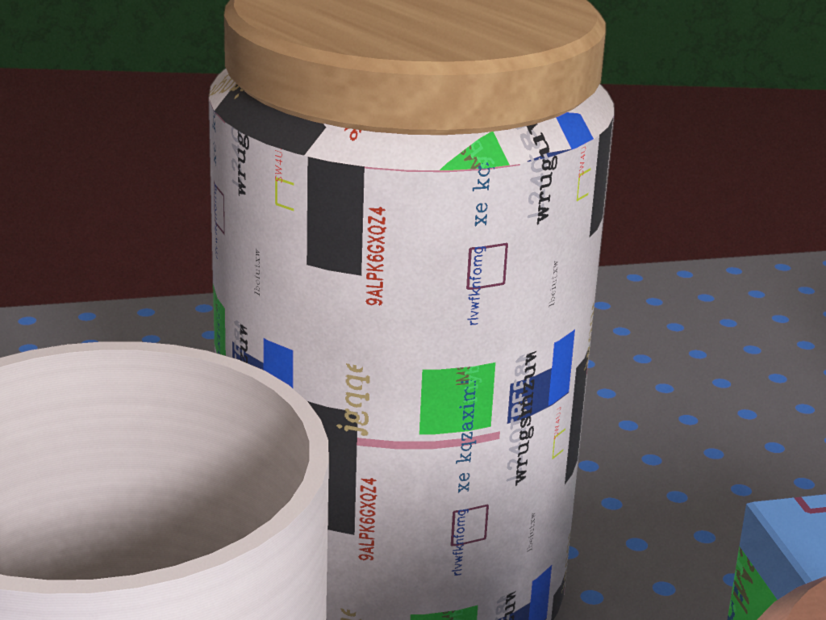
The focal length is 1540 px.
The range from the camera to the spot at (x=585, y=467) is 17.8 inches.
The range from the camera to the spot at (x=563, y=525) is 14.4 inches.
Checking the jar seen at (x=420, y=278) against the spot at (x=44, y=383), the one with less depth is the spot at (x=44, y=383).
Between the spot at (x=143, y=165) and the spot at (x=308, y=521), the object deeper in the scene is the spot at (x=143, y=165).
